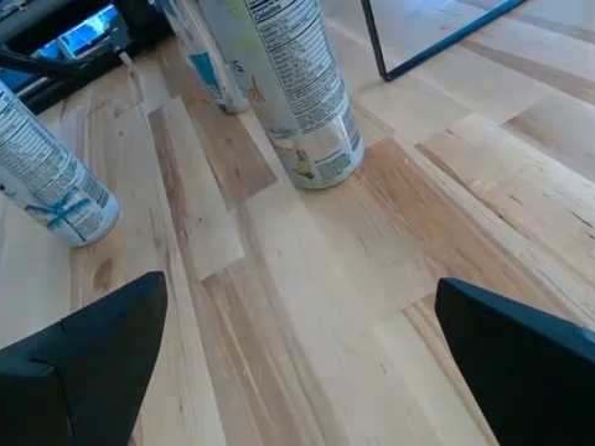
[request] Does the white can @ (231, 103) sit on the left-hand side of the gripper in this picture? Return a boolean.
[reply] True
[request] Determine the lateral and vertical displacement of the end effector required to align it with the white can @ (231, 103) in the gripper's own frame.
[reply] It's 5.0 cm to the left and 2.8 cm up in the gripper's frame.
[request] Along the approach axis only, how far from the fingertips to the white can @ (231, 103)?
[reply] Around 30.1 cm to go.
